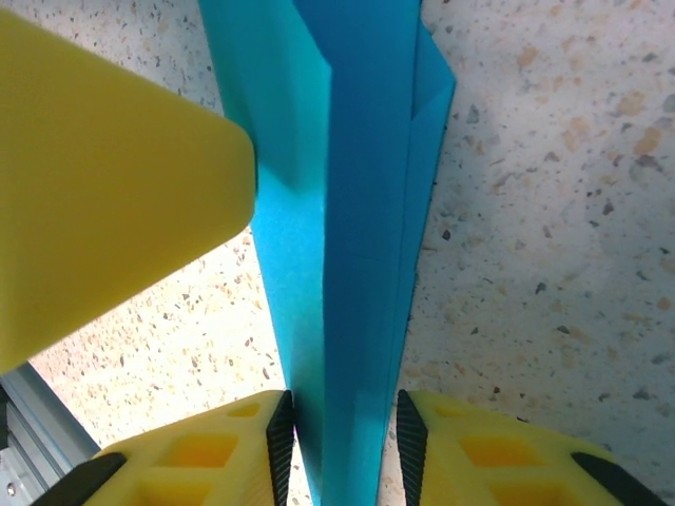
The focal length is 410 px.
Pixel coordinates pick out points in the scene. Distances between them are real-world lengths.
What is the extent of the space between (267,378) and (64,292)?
3.89 inches

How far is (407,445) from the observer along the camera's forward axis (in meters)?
0.081

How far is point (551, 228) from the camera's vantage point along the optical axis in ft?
0.261

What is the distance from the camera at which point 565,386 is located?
81 mm

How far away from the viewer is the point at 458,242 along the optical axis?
0.091m

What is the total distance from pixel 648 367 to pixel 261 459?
6.9cm

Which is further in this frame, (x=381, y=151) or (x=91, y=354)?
(x=91, y=354)

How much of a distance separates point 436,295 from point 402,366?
21mm

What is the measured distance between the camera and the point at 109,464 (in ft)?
0.194

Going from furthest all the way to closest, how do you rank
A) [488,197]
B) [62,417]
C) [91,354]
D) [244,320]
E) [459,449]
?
[62,417] → [91,354] → [244,320] → [488,197] → [459,449]

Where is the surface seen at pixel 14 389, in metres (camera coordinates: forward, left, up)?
(0.298, 0.237, -0.097)

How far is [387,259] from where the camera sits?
0.300 ft

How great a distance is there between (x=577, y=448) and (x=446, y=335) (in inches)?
1.43

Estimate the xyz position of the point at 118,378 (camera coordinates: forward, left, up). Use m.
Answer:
(0.196, 0.105, -0.058)

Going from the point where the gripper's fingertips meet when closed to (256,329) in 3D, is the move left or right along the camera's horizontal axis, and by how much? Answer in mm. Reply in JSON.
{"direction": "left", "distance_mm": 28}

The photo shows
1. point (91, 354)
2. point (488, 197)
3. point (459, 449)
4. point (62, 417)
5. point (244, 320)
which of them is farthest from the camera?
point (62, 417)

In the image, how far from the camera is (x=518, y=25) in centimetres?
7.8

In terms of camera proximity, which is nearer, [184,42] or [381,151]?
[381,151]

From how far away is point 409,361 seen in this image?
0.333 ft

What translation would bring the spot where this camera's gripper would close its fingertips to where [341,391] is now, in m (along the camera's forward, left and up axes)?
(0.006, 0.001, 0.002)

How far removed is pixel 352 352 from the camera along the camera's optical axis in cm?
9.6

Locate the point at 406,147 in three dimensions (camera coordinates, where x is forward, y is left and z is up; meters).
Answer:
(0.086, -0.014, 0.023)

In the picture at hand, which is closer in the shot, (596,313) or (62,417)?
(596,313)

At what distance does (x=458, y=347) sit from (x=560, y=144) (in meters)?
0.047

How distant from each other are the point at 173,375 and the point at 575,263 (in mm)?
151

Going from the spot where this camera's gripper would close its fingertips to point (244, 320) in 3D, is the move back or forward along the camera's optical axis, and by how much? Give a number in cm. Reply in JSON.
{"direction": "forward", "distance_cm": 4.3}

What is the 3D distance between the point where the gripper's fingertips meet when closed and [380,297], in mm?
27
